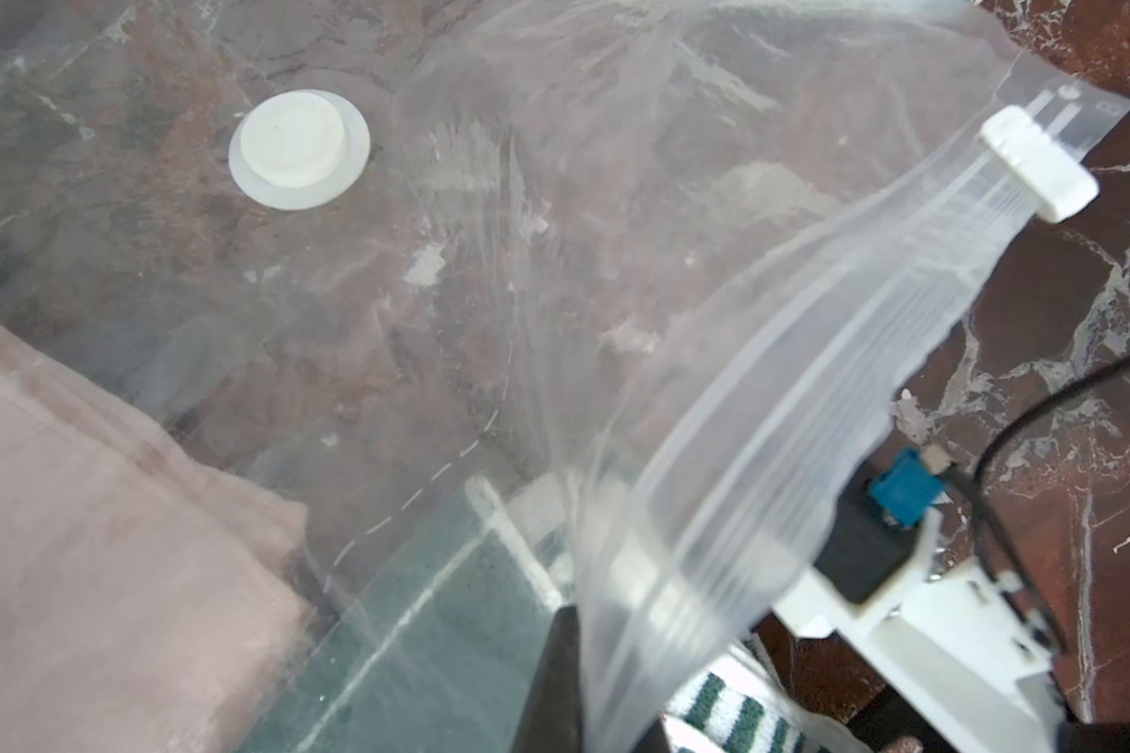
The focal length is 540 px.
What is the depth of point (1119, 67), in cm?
29.4
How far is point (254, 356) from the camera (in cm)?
22.2
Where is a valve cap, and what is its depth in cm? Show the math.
Position in the image: (300, 147)
Edge pixels: (228, 150), (370, 150)
Apparent size = 370 − 228 = 142 px
True size ≈ 5.9 cm
Distance = focal length × true size / apparent size = 540 × 5.9 / 142 = 22.4 cm
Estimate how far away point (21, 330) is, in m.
0.213
